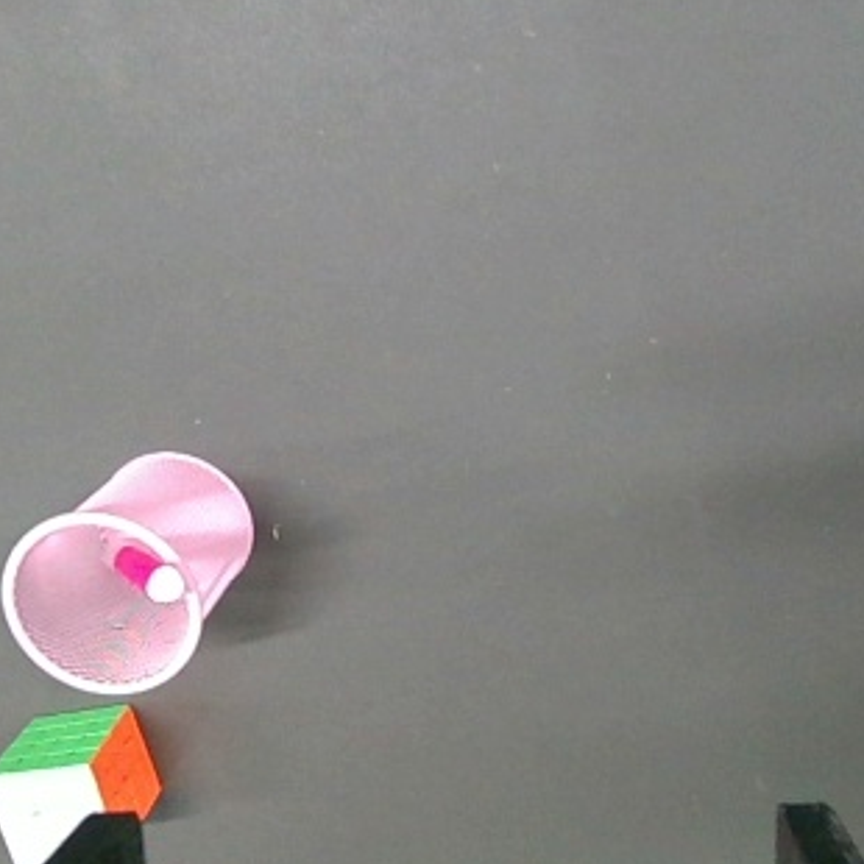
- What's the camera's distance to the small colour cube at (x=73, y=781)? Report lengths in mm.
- Maybe 551 mm.
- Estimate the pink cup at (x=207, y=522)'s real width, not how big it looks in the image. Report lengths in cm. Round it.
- About 8 cm across.
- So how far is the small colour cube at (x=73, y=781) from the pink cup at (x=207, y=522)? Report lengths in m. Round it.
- Approximately 0.16 m.
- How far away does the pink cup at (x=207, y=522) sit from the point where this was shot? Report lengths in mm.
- I'd say 528 mm.
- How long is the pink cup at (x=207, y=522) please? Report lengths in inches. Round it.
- Probably 5 in.
